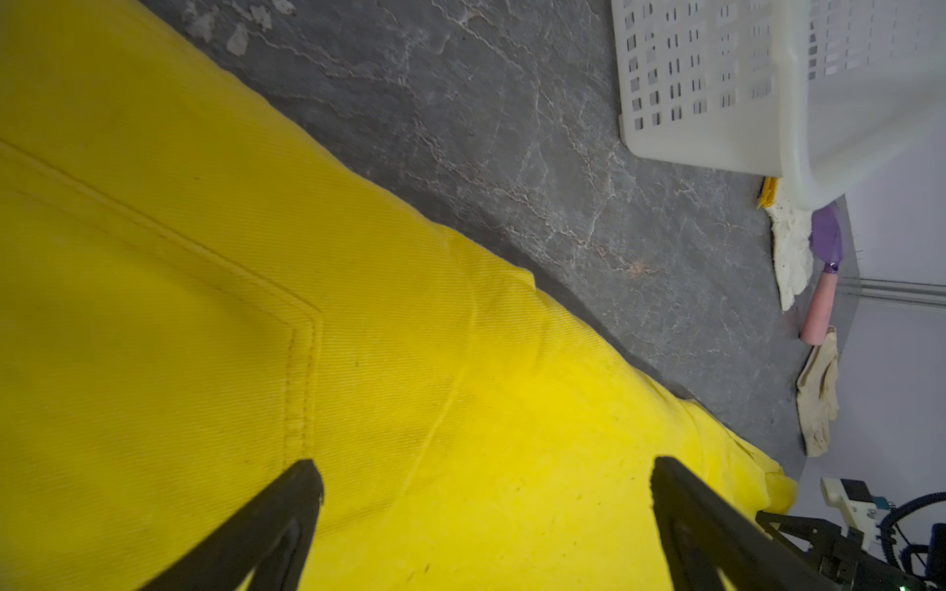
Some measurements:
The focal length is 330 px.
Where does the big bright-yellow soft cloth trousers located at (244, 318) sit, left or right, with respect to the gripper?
Pretty sure it's left.
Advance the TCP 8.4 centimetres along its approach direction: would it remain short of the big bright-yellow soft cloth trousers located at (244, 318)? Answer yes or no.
no
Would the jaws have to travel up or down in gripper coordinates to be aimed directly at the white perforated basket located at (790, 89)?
To aim directly at the white perforated basket located at (790, 89), the end effector must shift, in its own frame, up.
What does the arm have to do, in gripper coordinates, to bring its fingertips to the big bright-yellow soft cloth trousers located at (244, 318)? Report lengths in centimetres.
Move 8 centimetres left, 3 centimetres up and 4 centimetres forward.
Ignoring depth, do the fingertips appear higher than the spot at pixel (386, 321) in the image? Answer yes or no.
No.
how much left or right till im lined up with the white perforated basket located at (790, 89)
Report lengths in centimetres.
Just about 12 centimetres right.
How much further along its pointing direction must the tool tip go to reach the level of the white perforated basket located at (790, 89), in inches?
Roughly 3 inches ahead of the tips.
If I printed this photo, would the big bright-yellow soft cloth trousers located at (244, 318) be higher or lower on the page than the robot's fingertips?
The big bright-yellow soft cloth trousers located at (244, 318) is higher in the photo.
